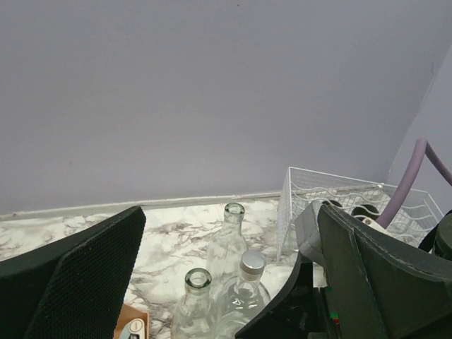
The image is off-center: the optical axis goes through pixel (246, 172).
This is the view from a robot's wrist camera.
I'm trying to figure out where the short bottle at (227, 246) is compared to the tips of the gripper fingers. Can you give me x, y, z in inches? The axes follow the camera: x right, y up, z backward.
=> (-0.8, -3.6, -12.4)
